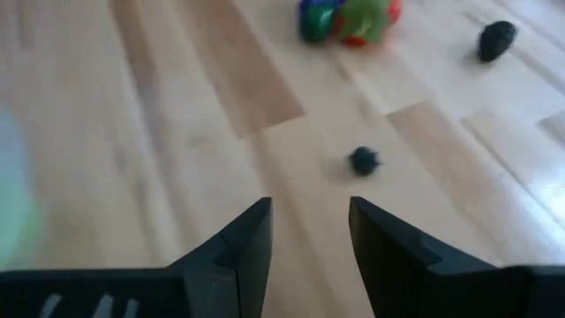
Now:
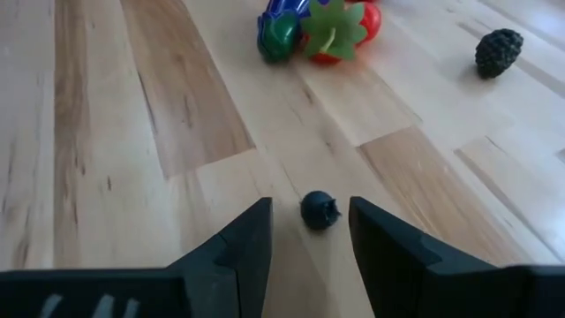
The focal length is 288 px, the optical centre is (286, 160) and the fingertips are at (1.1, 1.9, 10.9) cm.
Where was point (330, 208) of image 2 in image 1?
[372, 160]
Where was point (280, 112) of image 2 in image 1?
[321, 86]
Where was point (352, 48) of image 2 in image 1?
[379, 32]
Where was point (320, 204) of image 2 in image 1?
[366, 155]
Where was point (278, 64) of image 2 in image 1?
[314, 44]
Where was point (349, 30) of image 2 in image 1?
[377, 17]
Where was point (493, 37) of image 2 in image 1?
[493, 28]
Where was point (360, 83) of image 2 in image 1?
[383, 62]
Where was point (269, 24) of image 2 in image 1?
[309, 8]
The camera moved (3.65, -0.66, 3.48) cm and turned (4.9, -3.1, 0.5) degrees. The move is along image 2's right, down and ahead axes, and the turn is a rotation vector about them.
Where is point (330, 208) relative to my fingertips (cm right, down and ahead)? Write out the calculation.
In image 1: (372, 160)
Lens distortion: small
Corrected for the turn = (372, 160) rotated by (-4.9, 3.1, -0.5) degrees = (390, 184)
Shift in x = 390 - 330 = 60 px
Pixels from centre = 390 - 286 = 104 px
Depth = (focal length × move right - pixels from centre × move ahead) / shift = (288 × 3.65 - 104 × 3.48) / 60 = (1051.2 - 361.92) / 60 = 689.28 / 60 = 11.5 cm
Right of the camera = (x - centre x) × depth / focal length = (330 - 286) × 11.5 / 288 = 1.8 cm
Down from the camera = (y - centre y) × depth / focal length = (208 - 160) × 11.5 / 288 = 1.9 cm
From the fingertips = (right, down, depth) - fingertips = (1.8, 1.9, 11.5) - (1.1, 1.9, 10.9) = (0.7, 0.0, 0.6) cm
If I closed now, would that point be between the fingertips? maybe
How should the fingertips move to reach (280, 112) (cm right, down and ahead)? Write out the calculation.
In image 1: (321, 86)
Lens distortion: small
Corrected for the turn = (321, 86) rotated by (-4.9, 3.1, -0.5) degrees = (336, 111)
Shift in x = 336 - 280 = 56 px
Pixels from centre = 336 - 286 = 50 px
Depth = (focal length × move right - pixels from centre × move ahead) / shift = (288 × 3.65 - 50 × 3.48) / 56 = (1051.2 - 174) / 56 = 877.2 / 56 = 15.7 cm
Right of the camera = (x - centre x) × depth / focal length = (280 - 286) × 15.7 / 288 = -0.3 cm
Down from the camera = (y - centre y) × depth / focal length = (112 - 160) × 15.7 / 288 = -2.6 cm
From the fingertips = (right, down, depth) - fingertips = (-0.3, -2.6, 15.7) - (1.1, 1.9, 10.9) = (-1.4, -4.5, 4.8) cm
If I closed now, would that point be between the fingertips? no
